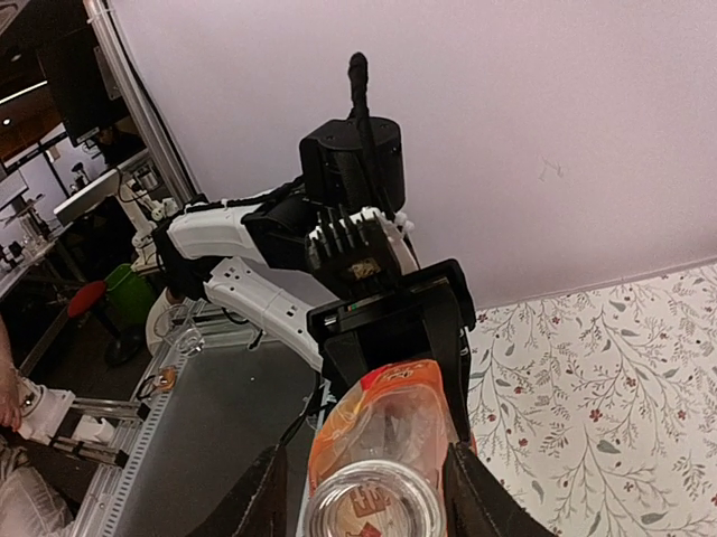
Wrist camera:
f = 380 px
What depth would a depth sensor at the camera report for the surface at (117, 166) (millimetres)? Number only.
669
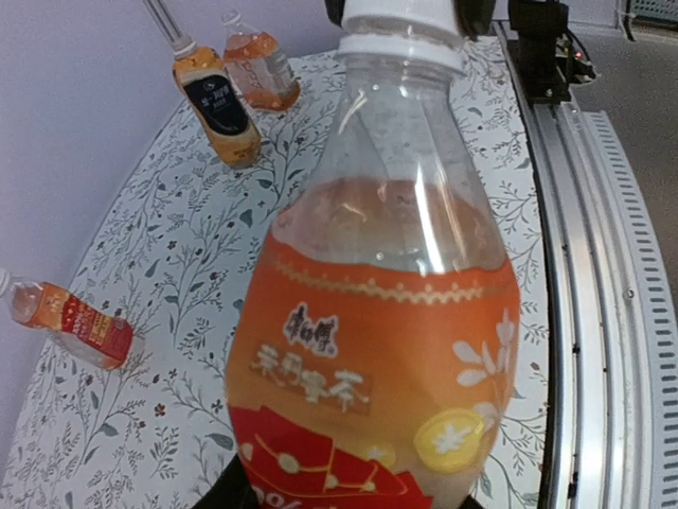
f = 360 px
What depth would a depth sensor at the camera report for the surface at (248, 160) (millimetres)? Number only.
516
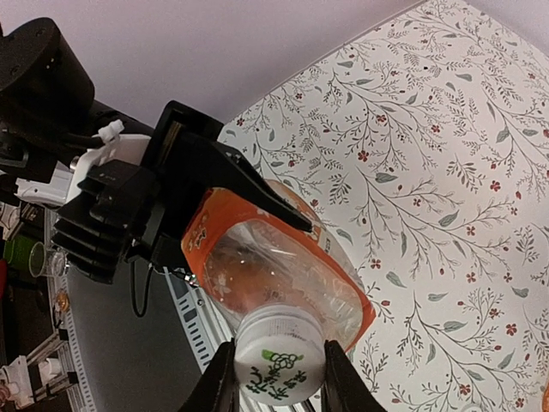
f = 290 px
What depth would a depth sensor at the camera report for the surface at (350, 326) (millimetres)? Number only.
127
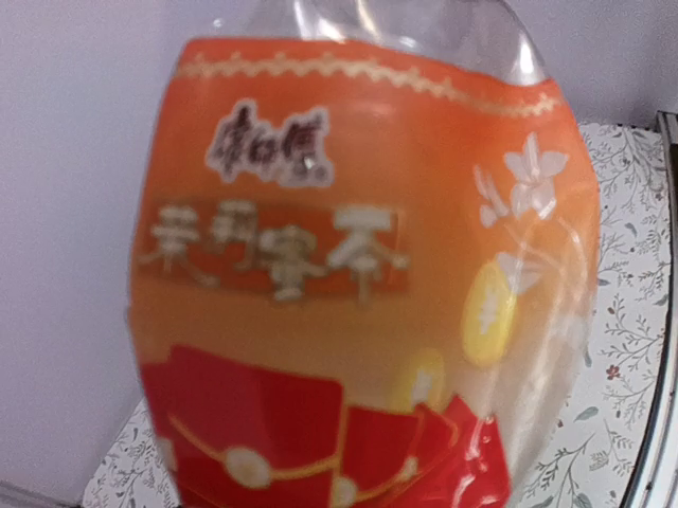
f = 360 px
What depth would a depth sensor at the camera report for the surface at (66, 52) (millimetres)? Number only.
383
